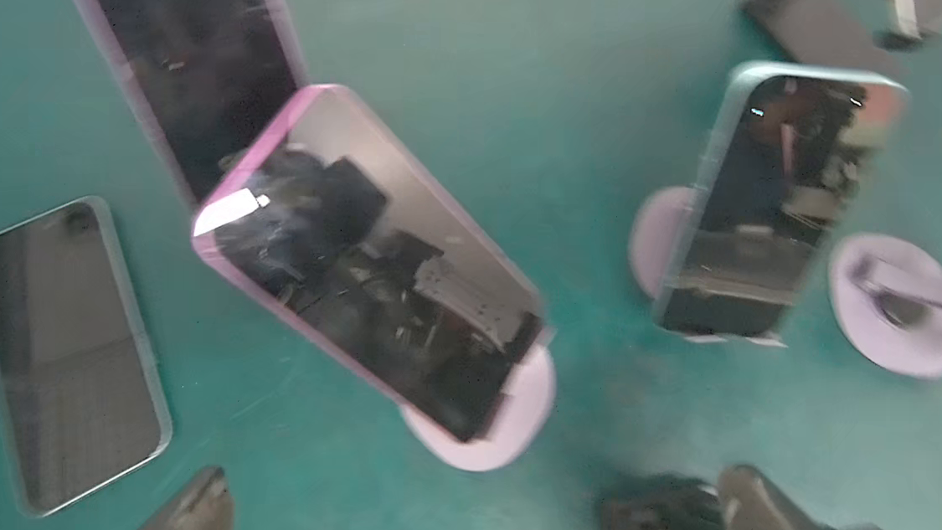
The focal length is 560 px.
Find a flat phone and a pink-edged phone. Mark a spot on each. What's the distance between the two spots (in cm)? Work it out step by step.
Flat phone: pixel (68, 352), depth ≈ 30.6 cm
Pink-edged phone: pixel (368, 266), depth ≈ 21.2 cm
Offset across the image ≈ 18.9 cm
Depth offset = 30.6 - 21.2 = 9.4 cm
Distance = √(offset across the image² + depth offset²) = √(18.9² + 9.4²) = 21.1 cm
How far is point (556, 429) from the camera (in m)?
0.315
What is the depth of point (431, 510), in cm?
29.5
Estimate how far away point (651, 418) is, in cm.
32.1
